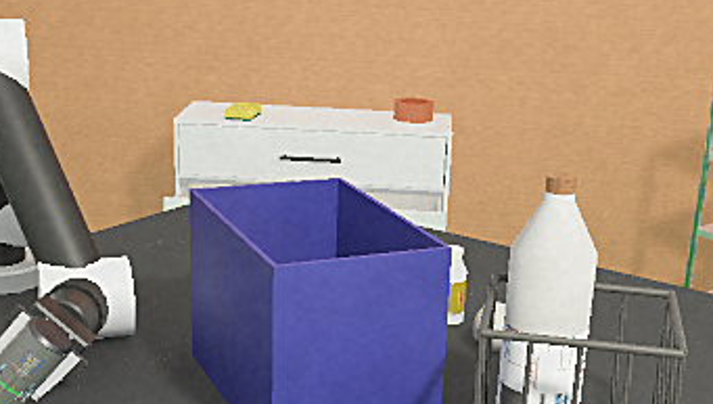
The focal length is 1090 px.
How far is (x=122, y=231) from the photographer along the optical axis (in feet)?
6.18

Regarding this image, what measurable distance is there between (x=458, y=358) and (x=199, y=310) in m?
0.34

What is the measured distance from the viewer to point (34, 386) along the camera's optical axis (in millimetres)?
1113

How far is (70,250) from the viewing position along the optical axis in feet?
4.55

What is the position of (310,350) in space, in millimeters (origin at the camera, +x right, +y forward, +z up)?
(-48, 1116, -153)

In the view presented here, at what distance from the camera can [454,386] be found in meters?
1.33

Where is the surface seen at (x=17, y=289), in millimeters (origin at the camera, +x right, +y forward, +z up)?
(-488, 1578, -127)

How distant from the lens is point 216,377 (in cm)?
130.1

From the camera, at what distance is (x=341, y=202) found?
140.5 centimetres

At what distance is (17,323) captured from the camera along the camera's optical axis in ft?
3.98

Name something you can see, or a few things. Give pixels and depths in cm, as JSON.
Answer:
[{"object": "can", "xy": [13, 377], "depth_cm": 110.0}]

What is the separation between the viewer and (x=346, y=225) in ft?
4.59
